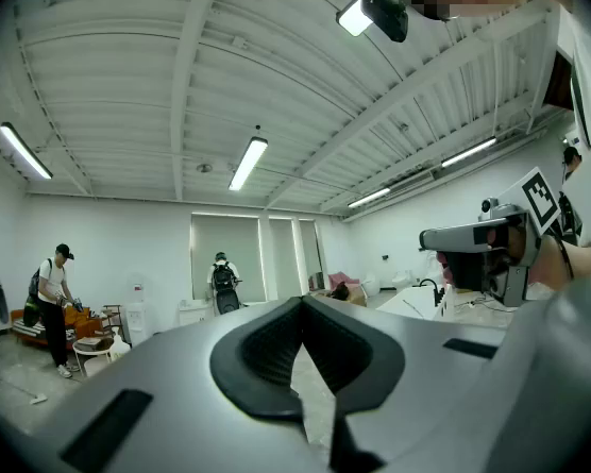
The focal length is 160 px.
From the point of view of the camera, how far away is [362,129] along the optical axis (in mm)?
1568

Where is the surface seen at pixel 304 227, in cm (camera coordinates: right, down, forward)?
(25.9, -24.2, 457.0)

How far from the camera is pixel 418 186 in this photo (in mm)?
3370

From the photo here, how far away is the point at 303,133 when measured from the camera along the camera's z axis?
5.906 ft

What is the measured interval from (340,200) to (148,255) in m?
4.357

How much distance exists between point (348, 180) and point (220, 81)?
295.0 cm

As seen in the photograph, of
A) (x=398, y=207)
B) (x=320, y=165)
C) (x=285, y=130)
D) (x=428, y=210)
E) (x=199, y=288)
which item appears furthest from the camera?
(x=398, y=207)

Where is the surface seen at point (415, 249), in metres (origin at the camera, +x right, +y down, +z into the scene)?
(3.282, 0.410, 3.827)

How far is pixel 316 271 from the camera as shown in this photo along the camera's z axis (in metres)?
4.473

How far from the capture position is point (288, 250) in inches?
162.88

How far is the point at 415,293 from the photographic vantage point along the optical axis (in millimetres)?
1958

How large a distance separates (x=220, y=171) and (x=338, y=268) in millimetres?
4130

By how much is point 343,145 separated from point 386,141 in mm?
863

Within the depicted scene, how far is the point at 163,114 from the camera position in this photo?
42.53 inches

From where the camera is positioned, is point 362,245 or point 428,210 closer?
point 428,210

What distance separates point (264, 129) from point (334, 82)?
0.938m

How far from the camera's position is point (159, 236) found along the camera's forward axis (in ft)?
8.099

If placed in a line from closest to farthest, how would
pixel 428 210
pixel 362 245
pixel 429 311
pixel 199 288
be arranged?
pixel 429 311 < pixel 199 288 < pixel 428 210 < pixel 362 245

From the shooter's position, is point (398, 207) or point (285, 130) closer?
point (285, 130)

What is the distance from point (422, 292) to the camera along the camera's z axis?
189.4 cm

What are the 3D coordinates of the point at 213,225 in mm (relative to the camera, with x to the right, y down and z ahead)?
(-1757, -205, 3195)

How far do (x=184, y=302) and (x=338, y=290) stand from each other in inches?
115.76

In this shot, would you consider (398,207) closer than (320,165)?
No
